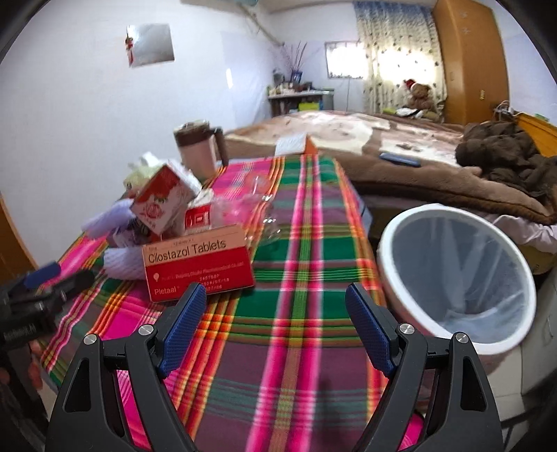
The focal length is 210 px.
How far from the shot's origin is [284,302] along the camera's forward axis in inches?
7.20

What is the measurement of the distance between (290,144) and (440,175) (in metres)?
0.436

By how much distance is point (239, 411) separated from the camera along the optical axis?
0.108 meters

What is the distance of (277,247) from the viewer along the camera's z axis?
24.7cm

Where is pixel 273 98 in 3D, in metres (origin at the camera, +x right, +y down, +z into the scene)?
(0.003, -1.598, 2.226)

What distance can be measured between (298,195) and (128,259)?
26.0cm

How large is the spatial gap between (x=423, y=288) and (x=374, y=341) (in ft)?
0.974

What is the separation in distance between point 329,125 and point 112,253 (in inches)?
48.17

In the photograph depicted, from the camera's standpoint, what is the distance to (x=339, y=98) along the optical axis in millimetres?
2201

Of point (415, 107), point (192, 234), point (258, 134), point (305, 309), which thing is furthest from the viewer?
point (415, 107)

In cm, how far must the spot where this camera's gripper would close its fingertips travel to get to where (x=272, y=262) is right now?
9.9

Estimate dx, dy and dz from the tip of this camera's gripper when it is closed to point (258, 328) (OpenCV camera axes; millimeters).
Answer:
(-13, 43, 36)

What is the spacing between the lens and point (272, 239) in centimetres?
25.7

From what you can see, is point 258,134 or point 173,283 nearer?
point 173,283

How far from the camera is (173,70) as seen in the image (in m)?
1.154

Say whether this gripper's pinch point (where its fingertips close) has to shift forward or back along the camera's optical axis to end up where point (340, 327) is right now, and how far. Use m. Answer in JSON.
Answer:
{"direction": "forward", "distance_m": 0.024}

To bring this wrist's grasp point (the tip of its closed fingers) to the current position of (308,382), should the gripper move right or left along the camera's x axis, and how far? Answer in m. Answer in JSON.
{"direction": "right", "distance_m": 0.023}

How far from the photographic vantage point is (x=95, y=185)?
0.951 meters

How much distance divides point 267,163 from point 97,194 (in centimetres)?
117.6

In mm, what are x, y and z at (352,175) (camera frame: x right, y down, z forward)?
(219, -156, 551)

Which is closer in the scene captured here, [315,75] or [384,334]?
[384,334]

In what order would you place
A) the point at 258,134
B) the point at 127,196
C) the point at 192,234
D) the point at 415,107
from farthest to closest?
1. the point at 415,107
2. the point at 258,134
3. the point at 127,196
4. the point at 192,234

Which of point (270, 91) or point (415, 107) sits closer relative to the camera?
point (415, 107)

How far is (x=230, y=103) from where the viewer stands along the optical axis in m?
1.767

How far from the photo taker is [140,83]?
3.255 feet

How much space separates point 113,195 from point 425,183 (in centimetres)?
155.5

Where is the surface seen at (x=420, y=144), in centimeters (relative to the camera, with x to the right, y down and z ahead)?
(71.1, -42.1, 79.7)
